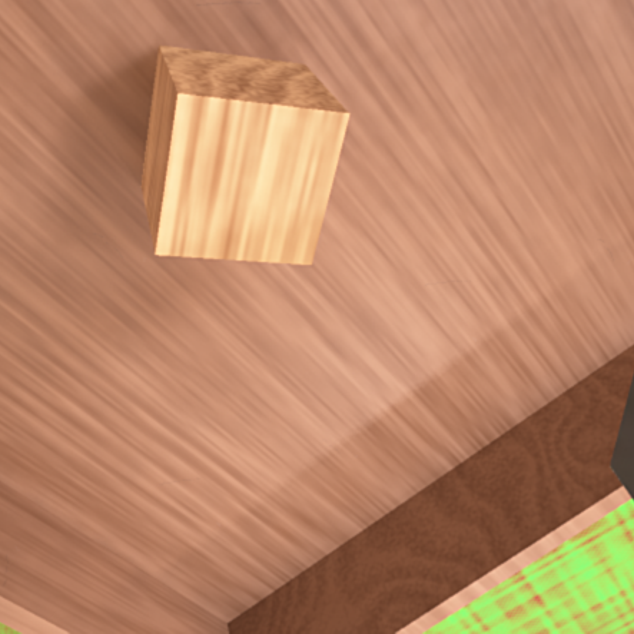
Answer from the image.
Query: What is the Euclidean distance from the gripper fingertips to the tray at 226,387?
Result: The Euclidean distance from the gripper fingertips to the tray at 226,387 is 93 millimetres.
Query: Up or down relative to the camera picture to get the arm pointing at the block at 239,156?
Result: Judging by the wrist camera, the tool tip reaches alignment with the block at 239,156 by moving up.
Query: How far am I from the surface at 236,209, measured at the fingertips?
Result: The gap between the jaw tips and the surface at 236,209 is about 44 millimetres.
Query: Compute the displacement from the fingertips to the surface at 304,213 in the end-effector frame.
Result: The three-part move needed to put the fingertips on the surface at 304,213 is 14 millimetres to the right, 8 millimetres up and 45 millimetres forward.
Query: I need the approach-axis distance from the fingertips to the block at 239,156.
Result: The axial distance from the jaws to the block at 239,156 is 41 millimetres.
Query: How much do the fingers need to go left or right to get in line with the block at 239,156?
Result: The left/right gap between the gripper fingers and the block at 239,156 measures 2 millimetres to the right.
